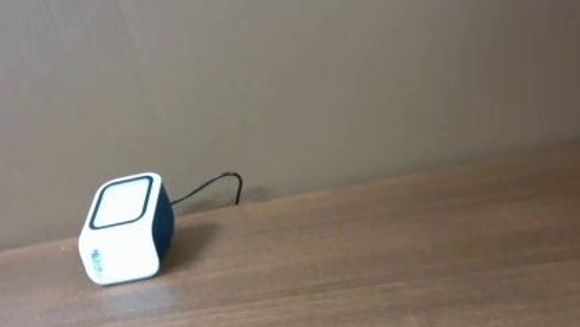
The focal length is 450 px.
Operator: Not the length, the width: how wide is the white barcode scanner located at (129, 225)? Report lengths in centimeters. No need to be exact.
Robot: 11 centimetres
